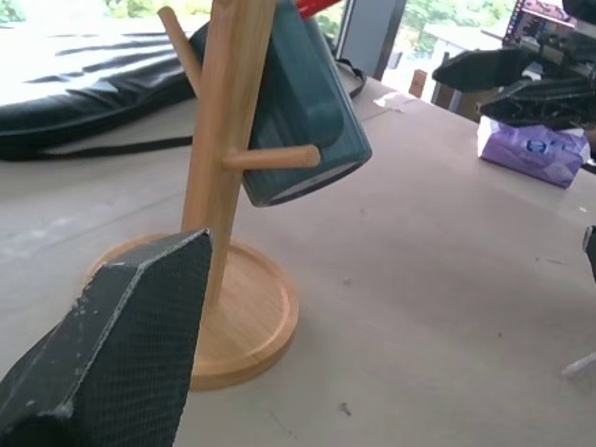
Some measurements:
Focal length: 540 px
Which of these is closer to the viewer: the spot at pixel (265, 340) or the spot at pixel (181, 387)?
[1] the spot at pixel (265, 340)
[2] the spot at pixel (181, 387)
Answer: [2] the spot at pixel (181, 387)
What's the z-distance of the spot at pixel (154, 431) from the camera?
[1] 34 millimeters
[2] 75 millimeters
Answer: [2] 75 millimeters
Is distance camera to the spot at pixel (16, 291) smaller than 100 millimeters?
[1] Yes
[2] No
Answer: [2] No
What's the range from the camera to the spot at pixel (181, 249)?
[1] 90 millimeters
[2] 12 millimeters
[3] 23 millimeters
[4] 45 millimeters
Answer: [1] 90 millimeters
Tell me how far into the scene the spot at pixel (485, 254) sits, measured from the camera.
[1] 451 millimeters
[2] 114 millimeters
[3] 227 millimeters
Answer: [1] 451 millimeters
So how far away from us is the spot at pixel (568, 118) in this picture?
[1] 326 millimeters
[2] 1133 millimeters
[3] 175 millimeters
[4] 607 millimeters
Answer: [1] 326 millimeters
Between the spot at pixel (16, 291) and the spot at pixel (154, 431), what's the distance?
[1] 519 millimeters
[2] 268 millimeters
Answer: [2] 268 millimeters
